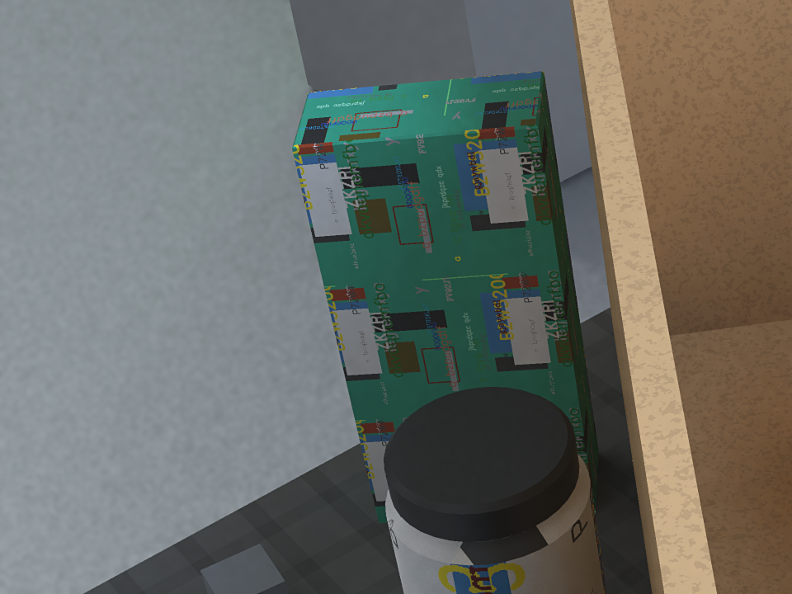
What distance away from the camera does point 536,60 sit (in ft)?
7.79

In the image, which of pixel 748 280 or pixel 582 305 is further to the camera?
pixel 582 305

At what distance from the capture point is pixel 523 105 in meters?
0.68

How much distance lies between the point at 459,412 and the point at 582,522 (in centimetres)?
5.1

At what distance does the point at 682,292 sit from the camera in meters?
0.82

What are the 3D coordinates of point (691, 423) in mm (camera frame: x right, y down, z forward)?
(116, 50, 790)

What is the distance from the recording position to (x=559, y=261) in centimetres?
70.0

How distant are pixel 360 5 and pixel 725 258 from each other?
1.75 metres

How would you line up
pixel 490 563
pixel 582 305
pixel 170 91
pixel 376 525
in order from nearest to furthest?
pixel 490 563, pixel 376 525, pixel 582 305, pixel 170 91

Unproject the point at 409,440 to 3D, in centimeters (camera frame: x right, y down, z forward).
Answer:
(0.4, 4.4, 61.8)

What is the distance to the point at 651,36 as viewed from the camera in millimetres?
757

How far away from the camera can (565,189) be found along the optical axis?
2.47 m

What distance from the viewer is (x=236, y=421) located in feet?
7.24

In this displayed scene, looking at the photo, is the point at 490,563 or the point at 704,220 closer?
the point at 490,563

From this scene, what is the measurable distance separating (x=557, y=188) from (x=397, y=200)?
0.198 ft

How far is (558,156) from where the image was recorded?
2459 mm

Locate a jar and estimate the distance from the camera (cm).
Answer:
[491,498], 59.0 cm

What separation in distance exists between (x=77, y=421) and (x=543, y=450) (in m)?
1.70
